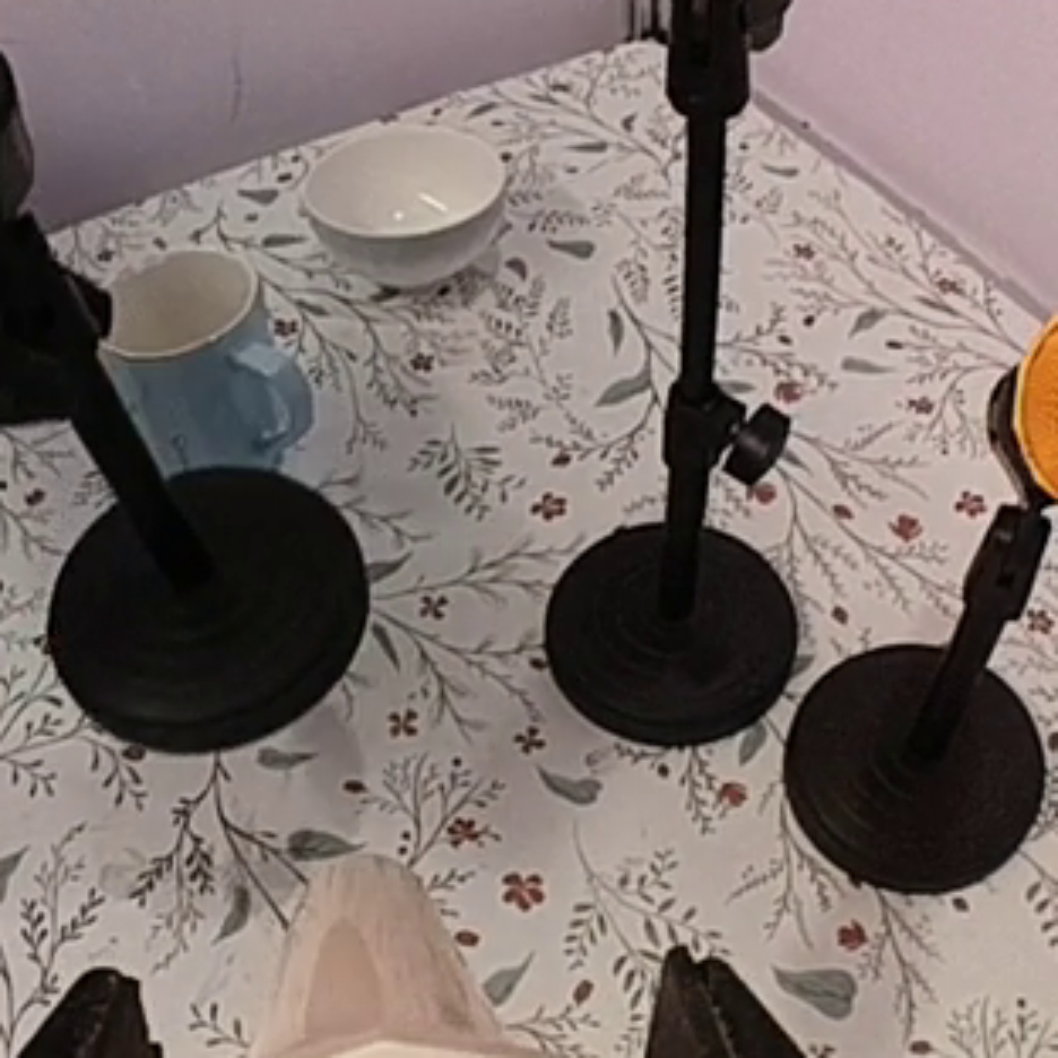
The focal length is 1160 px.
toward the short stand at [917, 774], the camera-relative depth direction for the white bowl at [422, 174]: closer
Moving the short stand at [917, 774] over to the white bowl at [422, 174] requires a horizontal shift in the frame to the left.
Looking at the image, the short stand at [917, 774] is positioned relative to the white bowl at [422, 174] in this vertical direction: down.
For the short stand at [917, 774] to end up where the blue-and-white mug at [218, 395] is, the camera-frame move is 285 mm left, 152 mm up and 110 mm forward.
